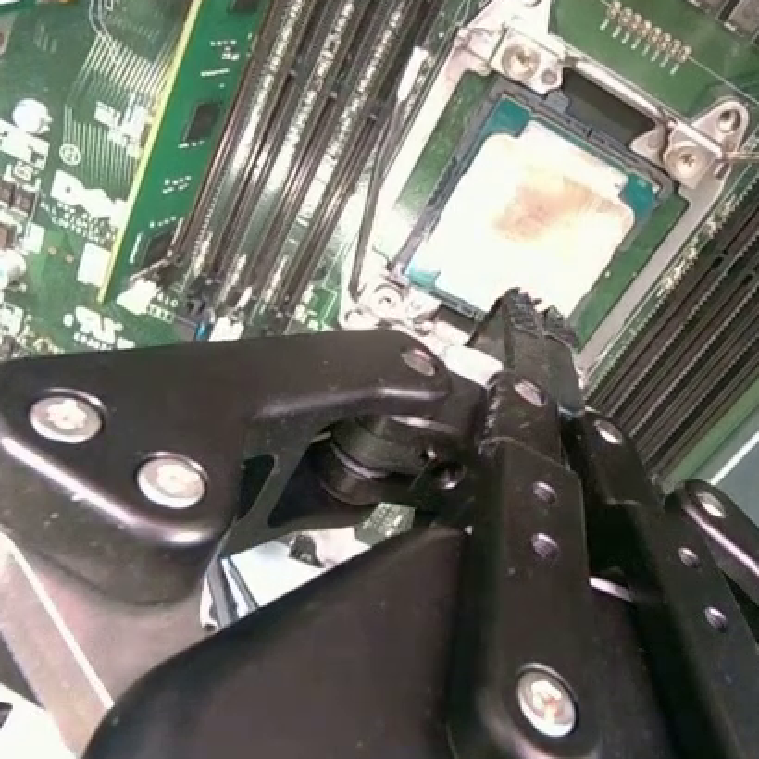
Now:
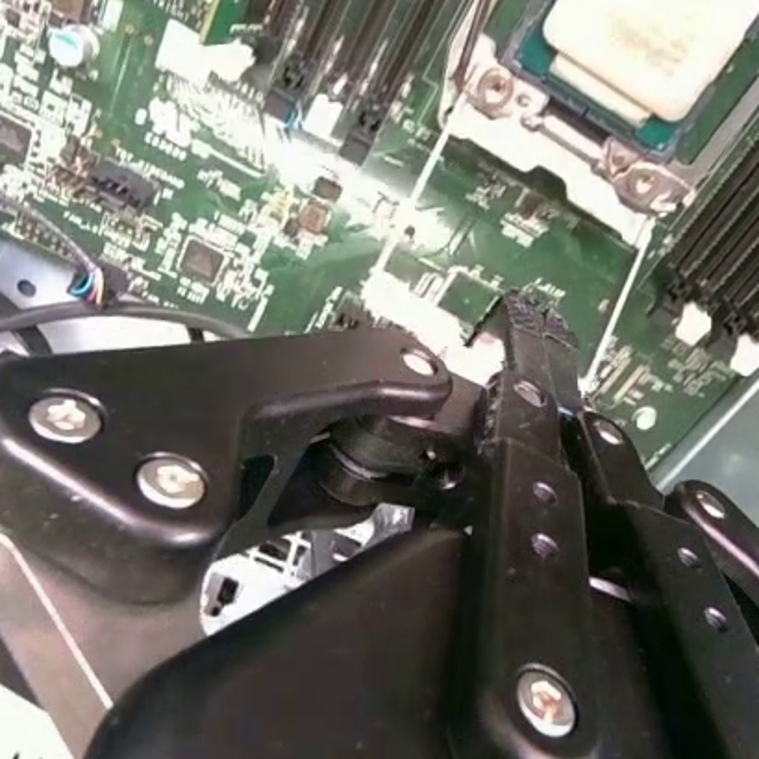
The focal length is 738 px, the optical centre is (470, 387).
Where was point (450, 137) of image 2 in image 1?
hidden
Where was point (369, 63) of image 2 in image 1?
[271, 276]
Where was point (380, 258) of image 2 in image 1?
hidden
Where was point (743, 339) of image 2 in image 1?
hidden
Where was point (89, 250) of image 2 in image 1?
hidden
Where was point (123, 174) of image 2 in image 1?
hidden
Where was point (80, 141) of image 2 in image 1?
[15, 340]
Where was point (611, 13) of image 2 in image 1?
[486, 241]
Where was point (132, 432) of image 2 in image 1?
on the gripper
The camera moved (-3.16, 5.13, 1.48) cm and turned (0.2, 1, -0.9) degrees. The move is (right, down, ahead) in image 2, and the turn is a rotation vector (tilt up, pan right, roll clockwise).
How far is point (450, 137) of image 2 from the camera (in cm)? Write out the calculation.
In image 1: hidden, so can't triangulate
Depth by eye ~ 19.6 cm
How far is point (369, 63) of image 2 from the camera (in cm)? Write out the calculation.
In image 1: (271, 276)
Lens distortion: small
With the camera's turn undone = (271, 276) rotated by (-0.2, -1, 0.9) degrees = (259, 275)
Parallax in y = 275 - 63 = 212 px
Pixels from centre = 275 - 387 = -112 px
Depth = (focal length * move down - pixels from centre * move ahead) / parallax = (738 * 5.13 - (-112) * 1.48) / 212 = (3785.94 - (-165.76)) / 212 = 3951.7 / 212 = 18.6 cm
